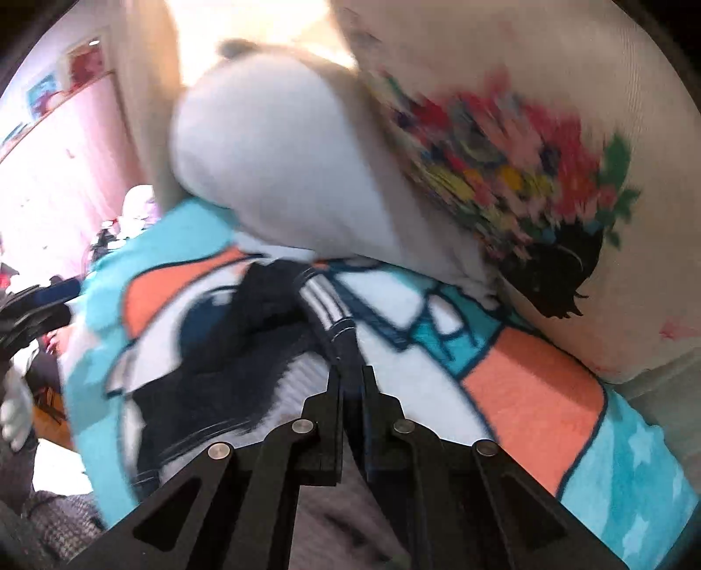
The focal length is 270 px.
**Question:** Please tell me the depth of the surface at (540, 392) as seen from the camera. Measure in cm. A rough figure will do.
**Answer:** 16 centimetres.

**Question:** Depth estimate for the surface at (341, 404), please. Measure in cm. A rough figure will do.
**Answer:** 9 centimetres.

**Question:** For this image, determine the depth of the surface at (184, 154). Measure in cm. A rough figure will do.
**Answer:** 28 centimetres.

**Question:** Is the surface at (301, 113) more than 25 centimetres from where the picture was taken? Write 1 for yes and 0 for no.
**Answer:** 0

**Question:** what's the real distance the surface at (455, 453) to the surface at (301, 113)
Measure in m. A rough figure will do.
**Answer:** 0.24 metres.

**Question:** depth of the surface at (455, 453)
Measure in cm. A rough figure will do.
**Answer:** 7 centimetres.

